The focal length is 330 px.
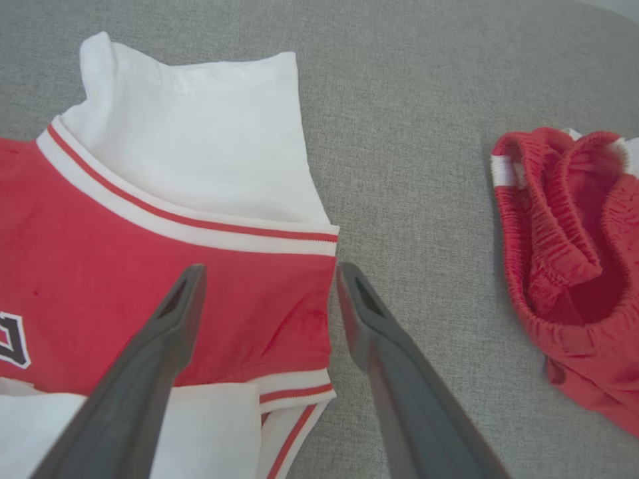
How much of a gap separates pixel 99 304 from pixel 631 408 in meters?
0.265

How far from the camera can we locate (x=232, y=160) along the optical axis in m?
0.173

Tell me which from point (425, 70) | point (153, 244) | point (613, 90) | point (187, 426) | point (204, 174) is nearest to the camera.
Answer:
point (187, 426)

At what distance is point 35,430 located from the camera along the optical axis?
0.118 meters

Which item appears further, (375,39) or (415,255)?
(375,39)

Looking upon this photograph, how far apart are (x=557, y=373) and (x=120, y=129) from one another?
0.820 feet

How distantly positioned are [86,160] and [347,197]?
129 millimetres

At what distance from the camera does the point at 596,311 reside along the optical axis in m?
0.156

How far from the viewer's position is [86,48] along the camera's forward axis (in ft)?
0.488

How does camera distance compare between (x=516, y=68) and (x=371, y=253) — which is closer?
(x=371, y=253)

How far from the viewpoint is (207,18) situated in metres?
0.208

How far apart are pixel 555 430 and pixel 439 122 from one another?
0.181 metres

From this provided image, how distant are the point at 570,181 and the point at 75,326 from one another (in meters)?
0.260

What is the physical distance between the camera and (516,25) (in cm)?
26.3

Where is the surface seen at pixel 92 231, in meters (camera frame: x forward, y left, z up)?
(0.144, 0.107, 0.004)

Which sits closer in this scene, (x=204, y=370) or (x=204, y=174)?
(x=204, y=370)

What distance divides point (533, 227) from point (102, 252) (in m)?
0.210

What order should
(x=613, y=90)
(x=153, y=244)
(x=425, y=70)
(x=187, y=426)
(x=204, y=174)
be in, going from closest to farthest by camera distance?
(x=187, y=426)
(x=153, y=244)
(x=204, y=174)
(x=425, y=70)
(x=613, y=90)

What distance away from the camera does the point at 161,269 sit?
14.5cm

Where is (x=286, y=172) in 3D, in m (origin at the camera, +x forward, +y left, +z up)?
(0.176, 0.018, 0.035)

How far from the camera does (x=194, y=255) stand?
148 millimetres

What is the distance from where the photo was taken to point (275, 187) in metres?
0.170

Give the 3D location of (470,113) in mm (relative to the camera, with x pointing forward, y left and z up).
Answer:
(219, -92, 78)
